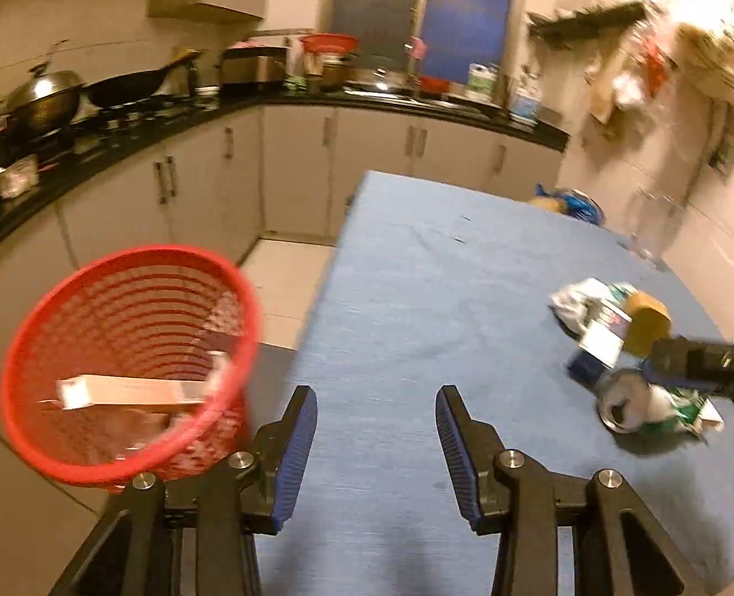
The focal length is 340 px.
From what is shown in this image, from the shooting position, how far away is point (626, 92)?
0.676m

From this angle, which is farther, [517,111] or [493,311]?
[517,111]

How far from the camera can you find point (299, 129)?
1392mm

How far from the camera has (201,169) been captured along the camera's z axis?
100.0 centimetres

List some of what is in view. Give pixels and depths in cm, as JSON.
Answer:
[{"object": "silver can", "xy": [619, 406], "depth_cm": 21.1}, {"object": "table", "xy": [424, 293], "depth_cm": 33.2}]

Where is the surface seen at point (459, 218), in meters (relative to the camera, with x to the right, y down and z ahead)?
(0.141, -0.122, 0.496)

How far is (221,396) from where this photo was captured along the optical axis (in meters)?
0.153

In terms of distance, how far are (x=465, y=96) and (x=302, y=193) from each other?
1.126 m

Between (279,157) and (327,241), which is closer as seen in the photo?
(279,157)

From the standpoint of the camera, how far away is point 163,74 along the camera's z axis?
2.487 ft

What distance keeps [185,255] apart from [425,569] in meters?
0.278

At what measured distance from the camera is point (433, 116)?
1.304 m

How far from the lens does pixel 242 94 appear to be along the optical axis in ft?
4.194

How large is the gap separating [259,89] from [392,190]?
1.176 meters

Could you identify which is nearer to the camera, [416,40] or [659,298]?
[659,298]

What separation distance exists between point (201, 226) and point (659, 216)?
1330 millimetres

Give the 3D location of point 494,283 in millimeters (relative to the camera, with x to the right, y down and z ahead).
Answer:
(145, -17, 365)

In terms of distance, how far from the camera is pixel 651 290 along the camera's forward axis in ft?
1.405
